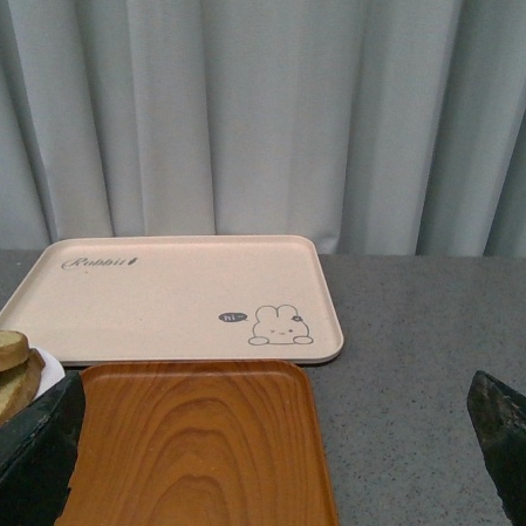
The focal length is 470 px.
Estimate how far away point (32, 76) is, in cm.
54.0
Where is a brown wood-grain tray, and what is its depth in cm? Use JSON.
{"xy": [200, 455], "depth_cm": 36.7}
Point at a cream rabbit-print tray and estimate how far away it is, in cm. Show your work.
Position in the image: (172, 296)
Opposite edges: (8, 301), (330, 299)
Size in the image = √((330 − 8)² + (301 − 299)²) = 322 px
Physical size ≈ 37.7 cm
Depth = focal length × physical size / size in the image = 470 × 37.7 / 322 = 55.0 cm
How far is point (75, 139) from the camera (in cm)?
58.5
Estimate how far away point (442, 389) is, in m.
0.429
